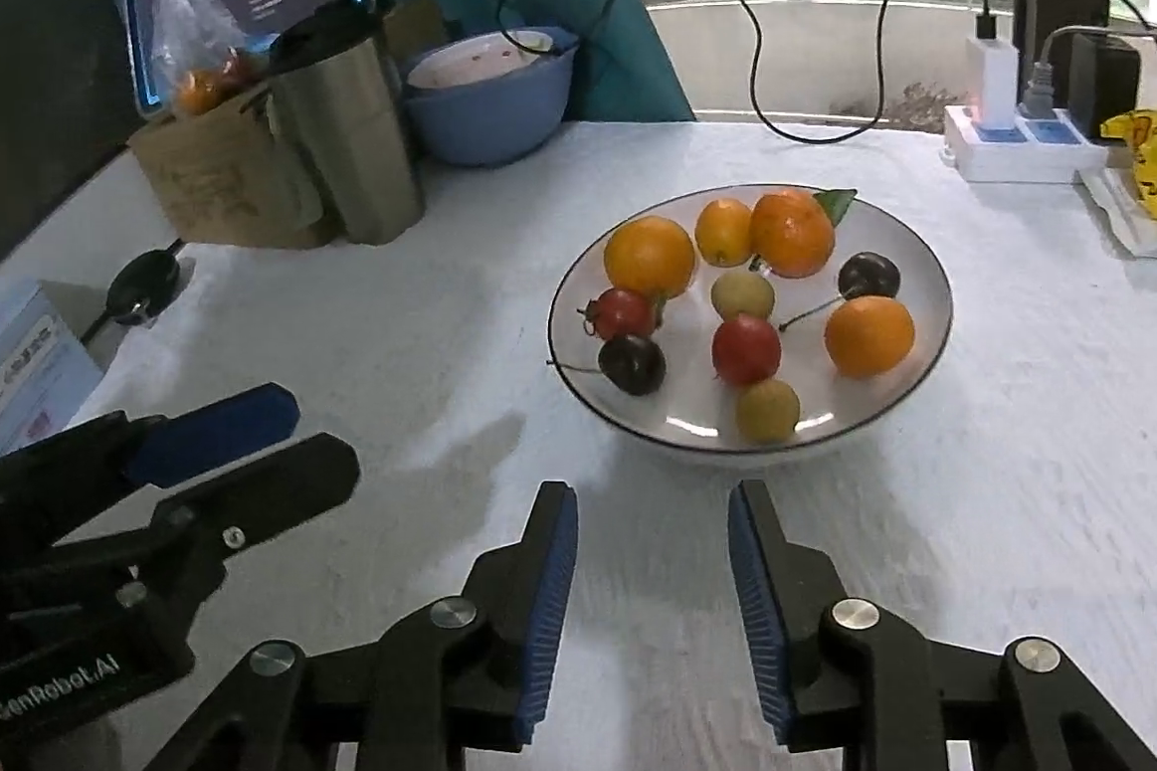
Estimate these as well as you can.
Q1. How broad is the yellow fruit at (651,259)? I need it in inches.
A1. I'd say 1.7 in.

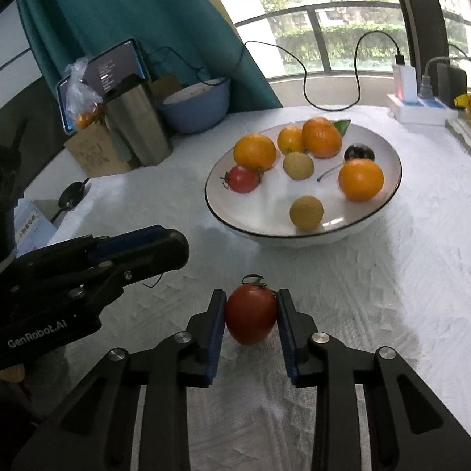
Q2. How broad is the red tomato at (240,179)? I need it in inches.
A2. I'd say 1.3 in.

